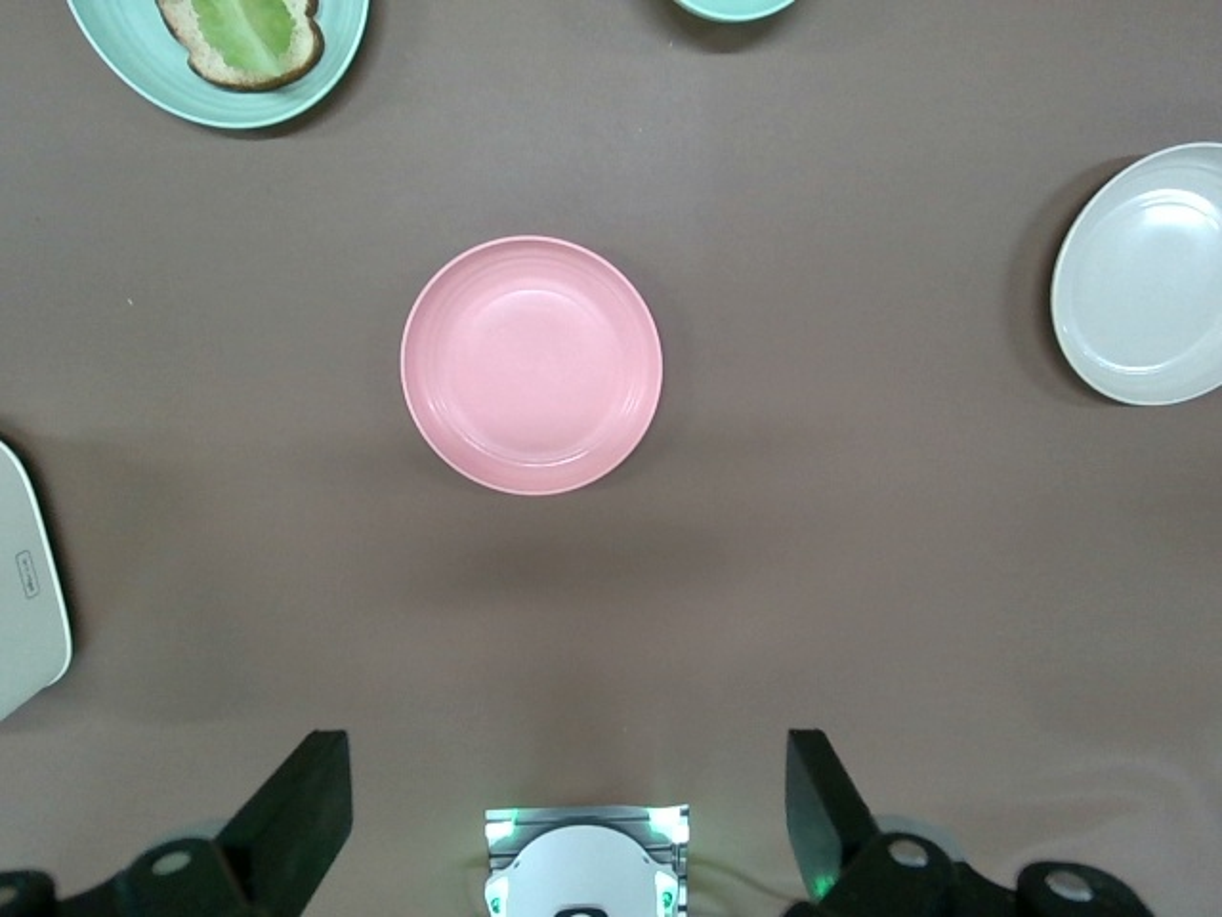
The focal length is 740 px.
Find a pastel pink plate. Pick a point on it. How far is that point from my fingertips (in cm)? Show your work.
Where the fingertips would meet: at (570, 746), depth ≈ 16.4 cm
Pastel pink plate: at (531, 352), depth ≈ 58.3 cm
Forward = object depth − fingertip depth = 58.3 − 16.4 = 41.9 cm
Right of the fingertips ≈ -5.7 cm
Down from the fingertips ≈ -15.2 cm
Distance = √(forward² + right² + down²) = √(41.9² + (-5.7)² + (-15.2)²) = 44.9 cm
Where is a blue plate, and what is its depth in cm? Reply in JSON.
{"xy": [128, 37], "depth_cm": 49.6}
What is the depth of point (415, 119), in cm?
53.4
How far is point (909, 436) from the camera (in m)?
0.616
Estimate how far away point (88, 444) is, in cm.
58.6
